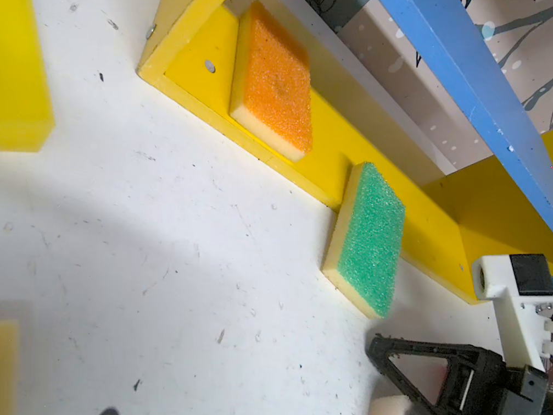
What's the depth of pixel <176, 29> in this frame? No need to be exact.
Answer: It's about 0.21 m away.
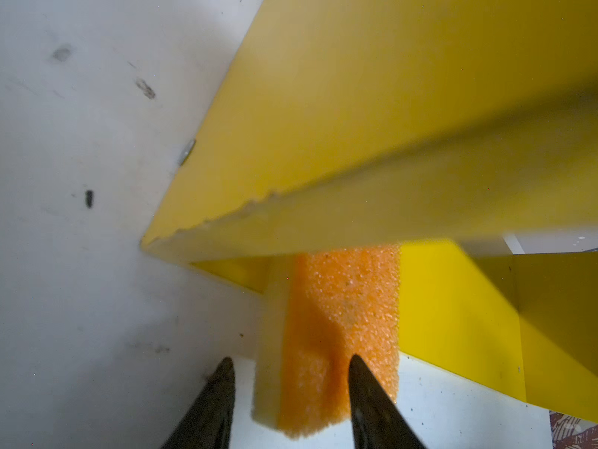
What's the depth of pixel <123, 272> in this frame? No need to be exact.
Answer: It's about 0.08 m away.
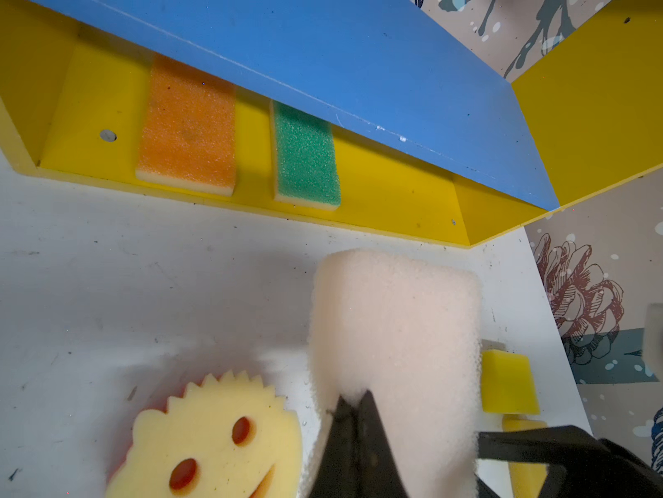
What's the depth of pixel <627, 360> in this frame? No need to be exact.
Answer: It's about 0.48 m away.
